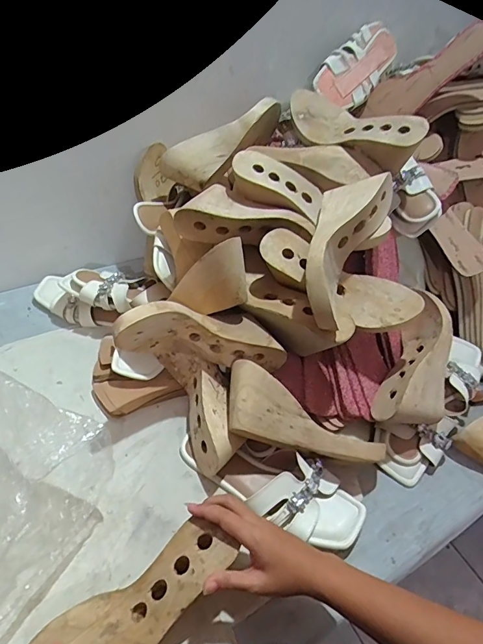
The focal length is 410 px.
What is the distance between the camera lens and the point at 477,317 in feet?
2.155

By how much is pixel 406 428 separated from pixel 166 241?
44.1cm

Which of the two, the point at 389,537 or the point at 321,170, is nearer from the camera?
the point at 389,537

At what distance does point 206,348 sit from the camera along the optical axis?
556 mm

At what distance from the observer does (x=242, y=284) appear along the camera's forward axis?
545 mm

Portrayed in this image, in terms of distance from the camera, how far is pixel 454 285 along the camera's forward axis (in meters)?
0.660

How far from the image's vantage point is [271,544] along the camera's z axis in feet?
1.325

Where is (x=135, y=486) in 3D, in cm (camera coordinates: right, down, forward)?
(-13.5, 20.9, 52.6)

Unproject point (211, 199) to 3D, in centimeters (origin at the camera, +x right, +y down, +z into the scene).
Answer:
(-4.0, -16.5, 56.0)

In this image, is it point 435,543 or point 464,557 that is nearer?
point 435,543

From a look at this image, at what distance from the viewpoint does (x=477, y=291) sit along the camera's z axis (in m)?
0.648

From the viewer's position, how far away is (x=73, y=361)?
653 millimetres

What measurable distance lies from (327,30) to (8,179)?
1.878 ft

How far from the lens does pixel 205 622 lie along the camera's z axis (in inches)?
16.91

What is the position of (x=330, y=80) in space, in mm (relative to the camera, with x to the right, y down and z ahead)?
(142, -387, 663)

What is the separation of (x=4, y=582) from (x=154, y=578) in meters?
0.162

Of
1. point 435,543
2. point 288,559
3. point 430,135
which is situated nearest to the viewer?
point 288,559

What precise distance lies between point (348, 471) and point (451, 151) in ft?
1.791

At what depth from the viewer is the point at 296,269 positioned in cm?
55.3

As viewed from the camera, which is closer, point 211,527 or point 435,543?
point 211,527

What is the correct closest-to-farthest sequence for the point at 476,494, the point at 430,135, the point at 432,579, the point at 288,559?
the point at 288,559 < the point at 476,494 < the point at 430,135 < the point at 432,579

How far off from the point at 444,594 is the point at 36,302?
4.147ft

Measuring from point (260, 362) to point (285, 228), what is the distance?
18.8 centimetres
